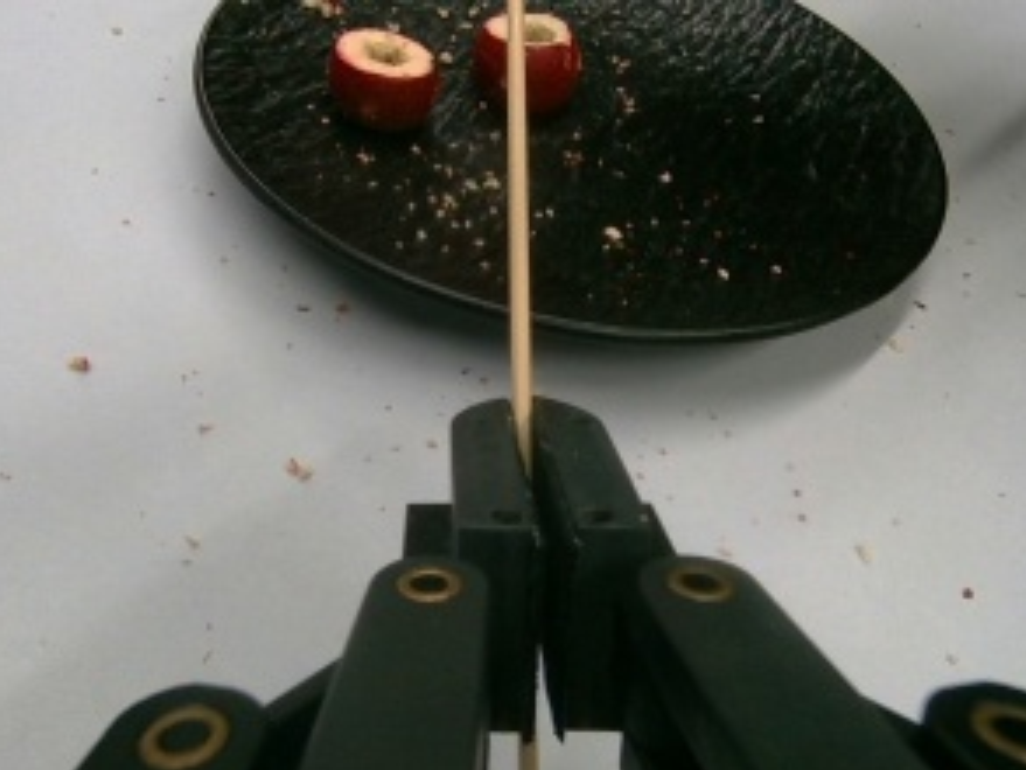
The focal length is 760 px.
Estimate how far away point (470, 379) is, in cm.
17.3
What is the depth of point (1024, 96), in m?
0.286
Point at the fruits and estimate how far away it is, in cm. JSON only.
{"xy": [383, 75], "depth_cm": 19.3}
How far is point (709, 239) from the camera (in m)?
0.195
